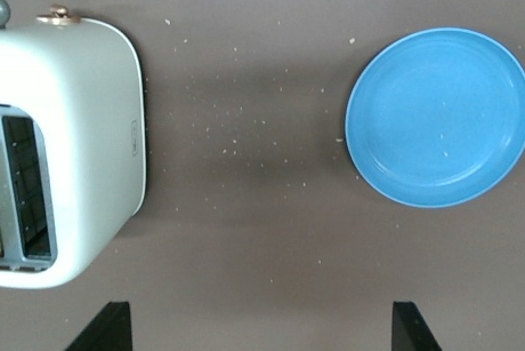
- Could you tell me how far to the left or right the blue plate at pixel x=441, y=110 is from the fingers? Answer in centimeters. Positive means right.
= 17.4
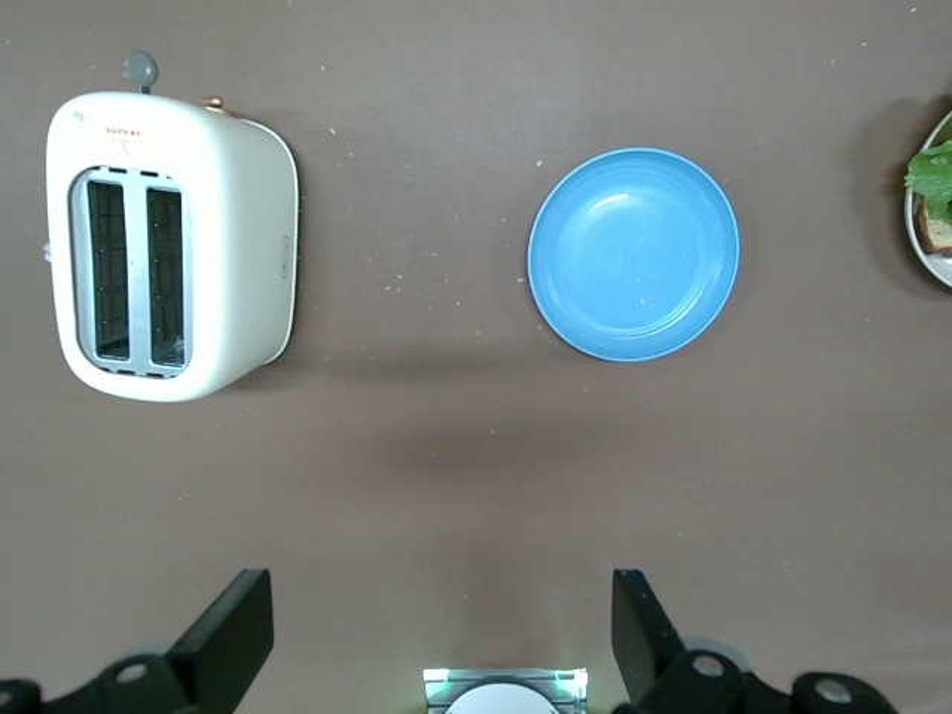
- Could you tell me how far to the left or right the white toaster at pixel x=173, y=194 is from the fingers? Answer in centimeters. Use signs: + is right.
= -22.1
